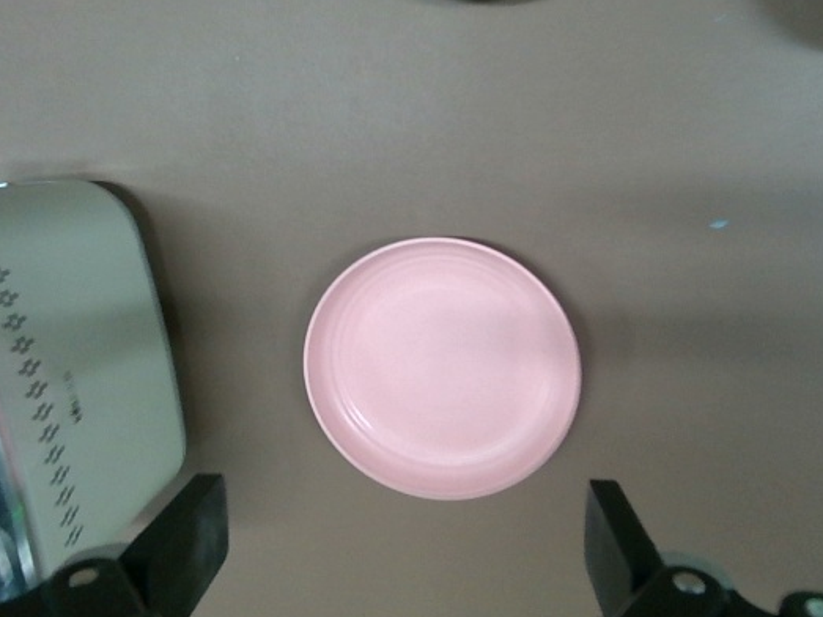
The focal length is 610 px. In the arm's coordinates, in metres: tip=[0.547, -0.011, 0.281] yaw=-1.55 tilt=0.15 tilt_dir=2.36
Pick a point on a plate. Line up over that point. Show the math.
Plate: at (442, 358)
Spot straight below the gripper: (474, 292)
Error right in the picture ~ -0.024 m
Error up in the picture ~ -0.051 m
Picture right, in the arm's axes = (cos(yaw), sin(yaw)) = (cos(-1.55), sin(-1.55)) = (0.021, -1.000)
Picture up, in the arm's axes = (-sin(yaw), cos(yaw)) = (1.000, 0.021)
Move = error right * picture right + error up * picture up = -0.024 * (0.021, -1.000) + (-0.051) * (1.000, 0.021) = (-0.052, 0.023) m
Goal = tip + move = (0.547, -0.011) + (-0.052, 0.023) = (0.495, 0.012) m
Length of the move = sqrt((-0.052)**2 + 0.023**2) = 0.057 m
Lined up before moving (within 0.02 m)? 0.057 >= 0.02, so no
